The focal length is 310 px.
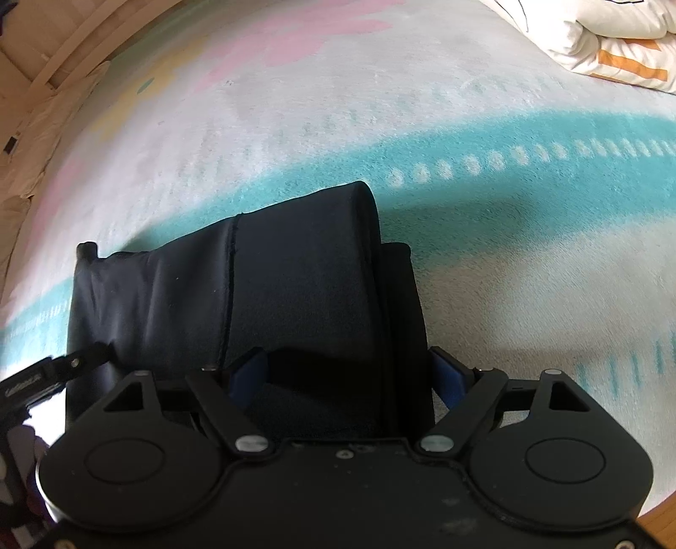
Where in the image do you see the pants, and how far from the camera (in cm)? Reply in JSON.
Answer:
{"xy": [274, 286], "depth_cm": 13.2}

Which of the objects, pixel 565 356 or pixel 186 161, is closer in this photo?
pixel 565 356

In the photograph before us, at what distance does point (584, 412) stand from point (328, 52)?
385 millimetres

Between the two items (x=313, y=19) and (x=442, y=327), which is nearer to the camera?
(x=442, y=327)

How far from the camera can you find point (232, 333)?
5.24 inches

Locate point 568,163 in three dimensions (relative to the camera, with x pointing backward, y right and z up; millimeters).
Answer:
(-174, 161, 89)

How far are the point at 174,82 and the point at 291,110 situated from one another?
1.108 ft

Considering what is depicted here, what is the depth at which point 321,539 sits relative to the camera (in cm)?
3.5

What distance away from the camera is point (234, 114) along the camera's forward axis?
0.29 metres

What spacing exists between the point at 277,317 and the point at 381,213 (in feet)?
0.35

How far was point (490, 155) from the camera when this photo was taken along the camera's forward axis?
0.19 meters

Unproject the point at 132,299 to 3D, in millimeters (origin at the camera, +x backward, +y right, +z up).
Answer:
(-158, -131, -9)

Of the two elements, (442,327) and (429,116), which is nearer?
(442,327)

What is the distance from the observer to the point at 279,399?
0.12m

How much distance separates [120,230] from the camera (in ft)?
0.96

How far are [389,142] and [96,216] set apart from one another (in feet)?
1.32

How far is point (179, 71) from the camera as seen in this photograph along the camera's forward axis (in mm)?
413

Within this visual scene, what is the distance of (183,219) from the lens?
259 mm
